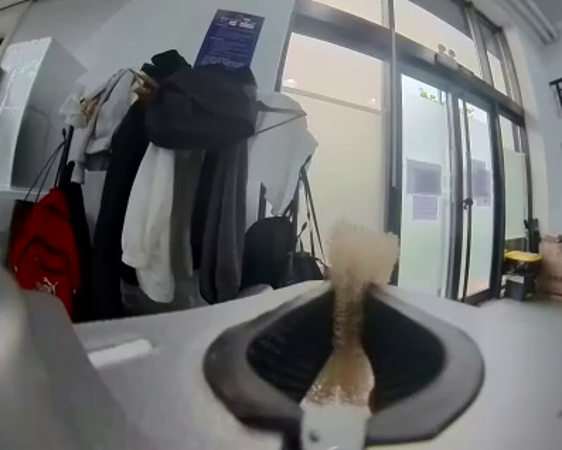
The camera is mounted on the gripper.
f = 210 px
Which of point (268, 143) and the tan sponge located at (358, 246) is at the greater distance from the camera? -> Point (268, 143) is farther.
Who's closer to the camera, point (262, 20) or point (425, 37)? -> Point (262, 20) sits closer.
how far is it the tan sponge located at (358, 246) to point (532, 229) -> 377.5 cm or so.
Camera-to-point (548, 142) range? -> Depth: 136.9 cm.
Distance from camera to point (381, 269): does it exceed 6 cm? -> Yes.
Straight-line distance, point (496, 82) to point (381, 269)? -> Around 382.4 cm.
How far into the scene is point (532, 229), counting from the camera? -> 169.3 cm, roughly.
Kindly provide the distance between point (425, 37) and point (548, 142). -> They're about 264.9 cm apart.
